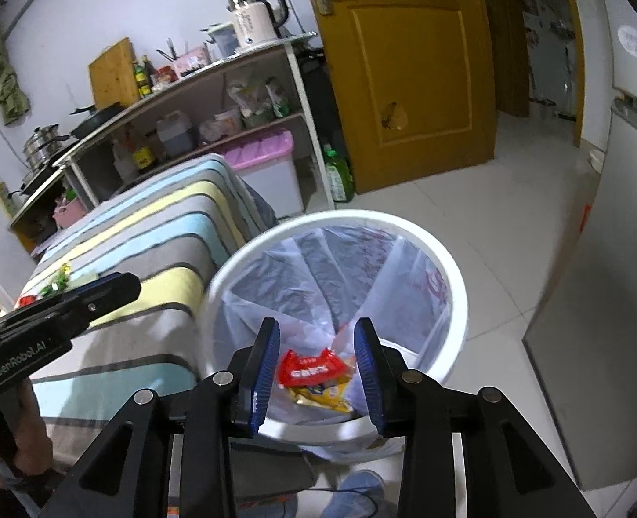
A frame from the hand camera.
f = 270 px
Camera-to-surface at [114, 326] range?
The depth is 19.4 cm.
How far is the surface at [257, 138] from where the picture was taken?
Approximately 115.6 cm.
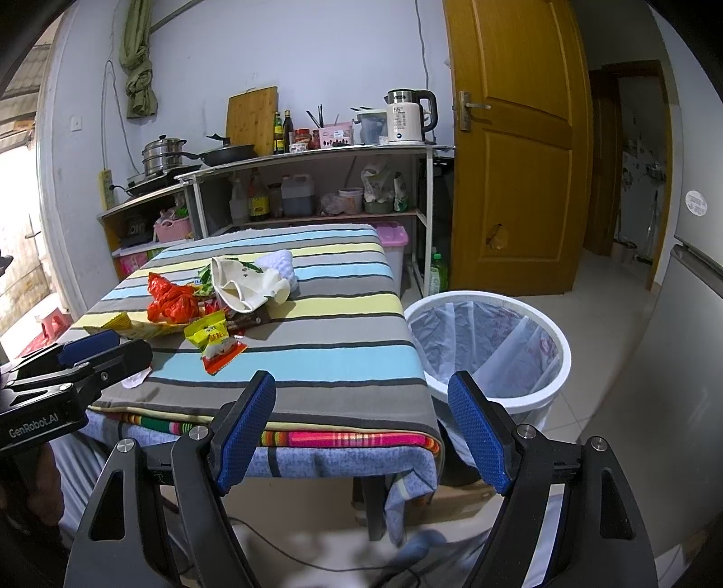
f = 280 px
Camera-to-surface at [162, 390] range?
The depth is 20.6 cm.
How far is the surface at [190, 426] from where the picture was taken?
Approximately 17.4 cm.
